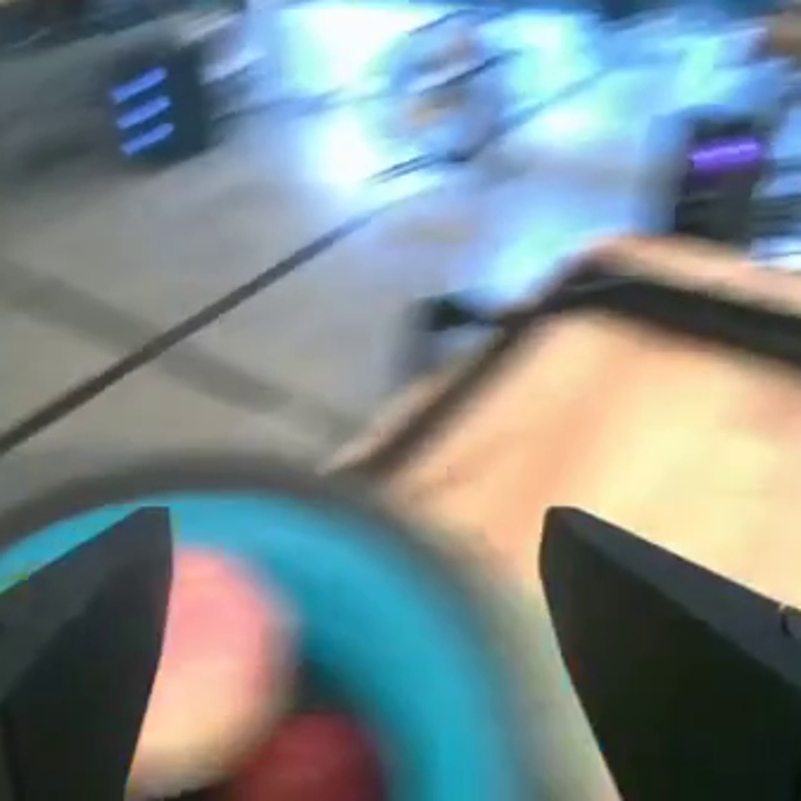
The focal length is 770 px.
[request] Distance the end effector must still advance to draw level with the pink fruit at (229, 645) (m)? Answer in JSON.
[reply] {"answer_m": 0.097}
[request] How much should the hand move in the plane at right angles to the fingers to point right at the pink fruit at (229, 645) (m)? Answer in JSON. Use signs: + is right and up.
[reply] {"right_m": -0.032, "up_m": -0.091}
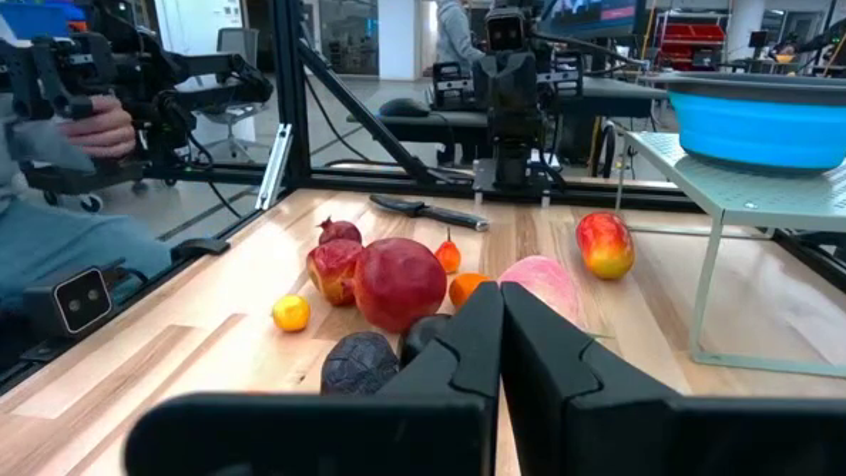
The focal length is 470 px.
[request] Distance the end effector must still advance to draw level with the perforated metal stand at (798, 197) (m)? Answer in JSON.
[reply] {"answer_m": 0.253}
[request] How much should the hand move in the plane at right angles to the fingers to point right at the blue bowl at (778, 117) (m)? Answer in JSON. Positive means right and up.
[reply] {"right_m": 0.251, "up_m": 0.004}
